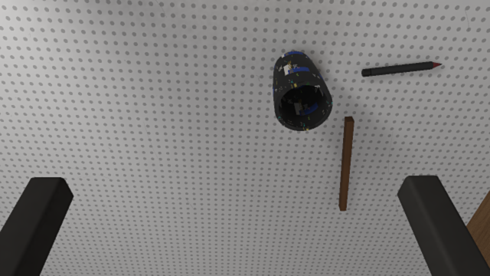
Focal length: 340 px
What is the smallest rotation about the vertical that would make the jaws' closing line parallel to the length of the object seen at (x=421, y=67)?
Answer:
8 degrees
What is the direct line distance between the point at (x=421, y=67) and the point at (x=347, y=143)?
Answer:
14.2 centimeters
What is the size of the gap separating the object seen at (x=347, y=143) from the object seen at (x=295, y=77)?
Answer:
8.2 centimeters
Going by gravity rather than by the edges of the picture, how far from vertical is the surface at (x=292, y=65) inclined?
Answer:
3 degrees
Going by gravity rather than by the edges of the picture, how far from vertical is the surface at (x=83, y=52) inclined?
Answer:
90 degrees
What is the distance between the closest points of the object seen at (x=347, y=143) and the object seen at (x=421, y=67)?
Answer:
6.5 centimeters
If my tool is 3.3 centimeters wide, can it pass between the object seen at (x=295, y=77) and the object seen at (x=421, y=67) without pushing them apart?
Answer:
yes
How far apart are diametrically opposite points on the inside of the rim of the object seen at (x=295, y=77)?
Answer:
5.4 centimeters
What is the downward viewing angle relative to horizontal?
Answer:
54 degrees
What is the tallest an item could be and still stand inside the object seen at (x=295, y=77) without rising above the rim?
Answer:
8.9 centimeters
